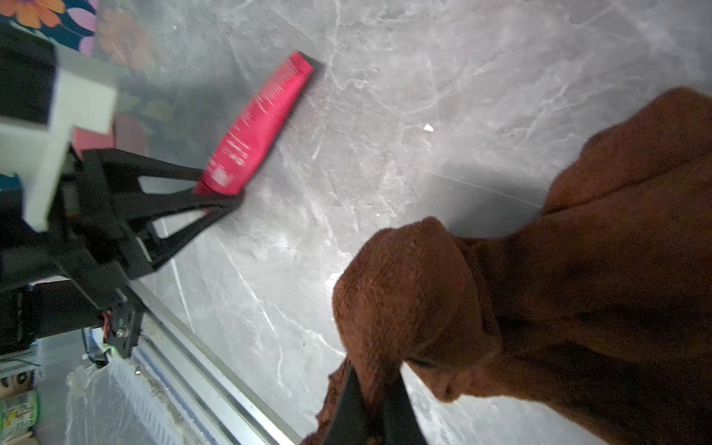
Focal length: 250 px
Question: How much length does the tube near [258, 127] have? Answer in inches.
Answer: 5.1 inches.

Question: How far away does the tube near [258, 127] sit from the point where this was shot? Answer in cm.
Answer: 19.7 centimeters.

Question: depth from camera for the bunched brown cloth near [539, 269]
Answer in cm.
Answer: 10.6 centimeters.

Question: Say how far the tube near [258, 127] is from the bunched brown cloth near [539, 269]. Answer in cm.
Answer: 20.2 centimeters.

